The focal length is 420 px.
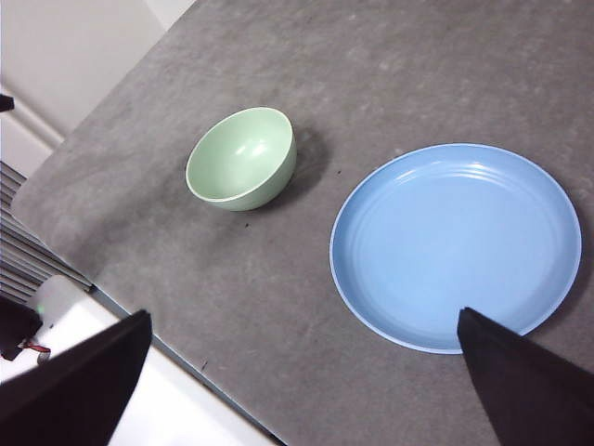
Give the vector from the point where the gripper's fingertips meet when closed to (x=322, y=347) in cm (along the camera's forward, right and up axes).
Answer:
(25.1, 1.5, -8.3)

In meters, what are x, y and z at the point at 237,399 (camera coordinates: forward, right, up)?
(0.379, -0.061, -0.160)

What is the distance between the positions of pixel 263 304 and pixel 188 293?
0.098 m

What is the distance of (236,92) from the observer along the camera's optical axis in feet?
2.101

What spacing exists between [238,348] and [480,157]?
0.292 m

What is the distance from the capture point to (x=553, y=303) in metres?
0.301

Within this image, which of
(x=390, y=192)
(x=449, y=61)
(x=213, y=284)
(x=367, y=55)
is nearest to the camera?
(x=390, y=192)

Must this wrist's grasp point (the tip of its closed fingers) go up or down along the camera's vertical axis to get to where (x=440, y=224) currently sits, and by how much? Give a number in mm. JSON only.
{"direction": "up", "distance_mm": 27}

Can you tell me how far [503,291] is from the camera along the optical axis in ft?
1.097

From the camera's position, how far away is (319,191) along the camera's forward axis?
0.471 metres

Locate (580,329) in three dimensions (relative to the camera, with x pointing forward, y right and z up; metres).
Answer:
(0.305, 0.201, -0.078)

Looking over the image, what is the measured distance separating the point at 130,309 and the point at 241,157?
0.227 m

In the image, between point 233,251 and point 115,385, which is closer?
point 115,385

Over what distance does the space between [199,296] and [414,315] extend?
23.3cm

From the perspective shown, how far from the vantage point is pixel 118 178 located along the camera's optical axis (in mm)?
639

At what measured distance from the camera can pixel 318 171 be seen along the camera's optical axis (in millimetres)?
488

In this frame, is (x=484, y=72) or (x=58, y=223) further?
(x=58, y=223)

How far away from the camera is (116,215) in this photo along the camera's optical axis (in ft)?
1.942

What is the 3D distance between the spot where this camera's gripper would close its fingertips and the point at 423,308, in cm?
25.3

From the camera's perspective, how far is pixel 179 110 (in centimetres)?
67.4

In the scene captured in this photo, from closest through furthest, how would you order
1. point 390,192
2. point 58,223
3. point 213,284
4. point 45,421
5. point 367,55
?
point 45,421
point 390,192
point 213,284
point 367,55
point 58,223

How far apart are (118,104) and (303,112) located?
0.401m

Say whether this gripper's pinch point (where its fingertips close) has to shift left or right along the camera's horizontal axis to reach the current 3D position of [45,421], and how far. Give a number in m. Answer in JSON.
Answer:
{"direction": "left", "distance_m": 0.051}

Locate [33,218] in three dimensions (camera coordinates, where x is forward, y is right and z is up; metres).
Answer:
(0.668, -0.430, 0.005)

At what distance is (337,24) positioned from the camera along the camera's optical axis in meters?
0.629

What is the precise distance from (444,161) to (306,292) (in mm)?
185

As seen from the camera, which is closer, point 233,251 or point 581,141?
point 581,141
